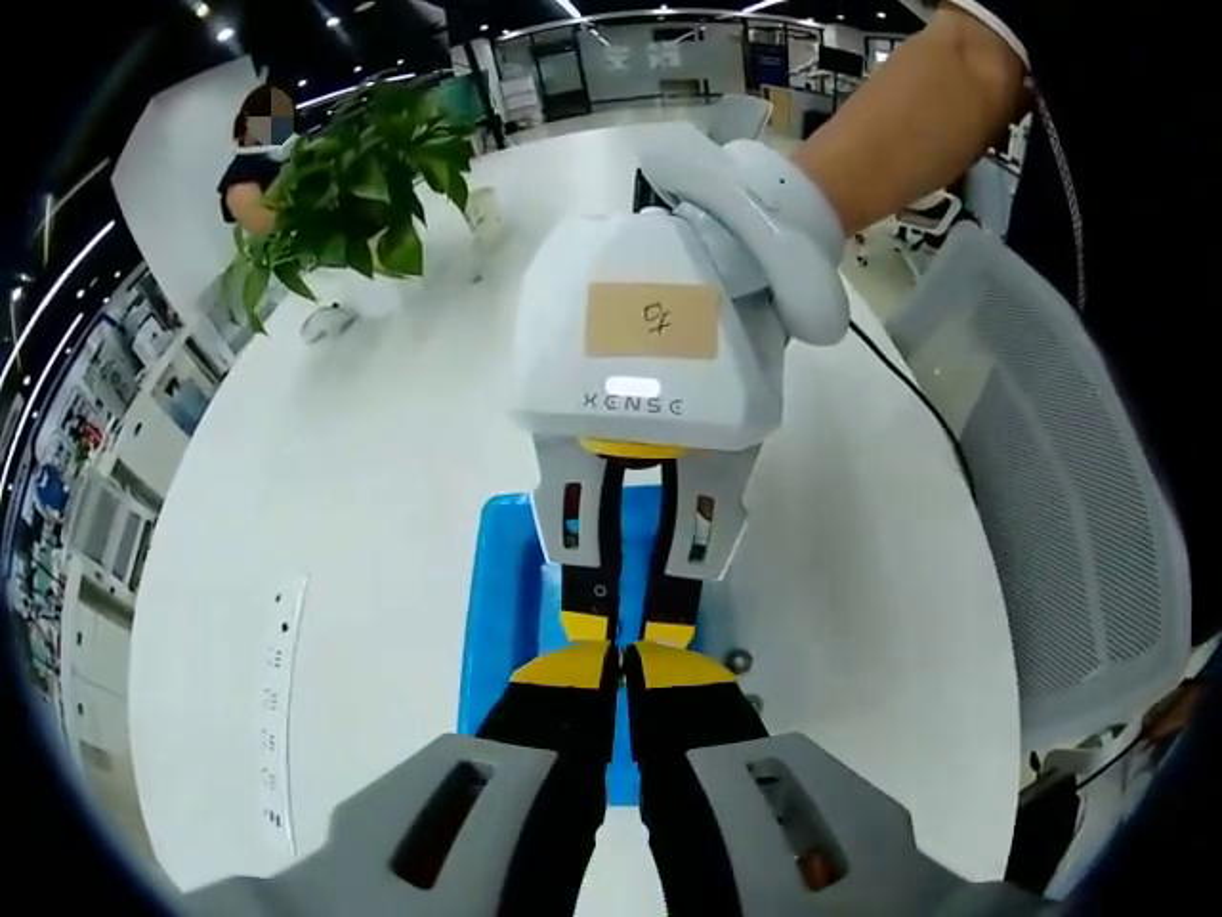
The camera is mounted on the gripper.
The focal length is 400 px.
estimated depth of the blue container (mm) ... 229
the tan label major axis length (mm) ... 26
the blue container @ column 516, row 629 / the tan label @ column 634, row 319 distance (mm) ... 213
